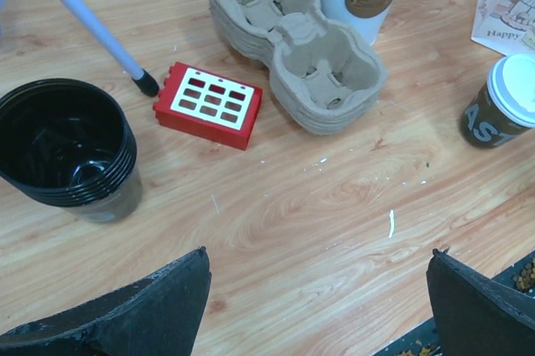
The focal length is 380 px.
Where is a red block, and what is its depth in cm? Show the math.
Pixel: (207, 105)
Endpoints: (161, 90), (254, 120)
Apparent span = √((254 − 161)² + (120 − 90)²) = 98 px
Actual span ≈ 10.0 cm
Depth = focal length × actual span / apparent span = 380 × 10.0 / 98 = 38.8 cm
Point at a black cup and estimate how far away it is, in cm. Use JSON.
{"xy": [59, 146], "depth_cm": 31.5}
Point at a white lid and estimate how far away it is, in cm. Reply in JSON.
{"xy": [527, 87], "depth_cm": 40.9}
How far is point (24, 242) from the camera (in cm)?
34.4
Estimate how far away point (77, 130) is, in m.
0.314
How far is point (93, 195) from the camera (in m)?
0.272
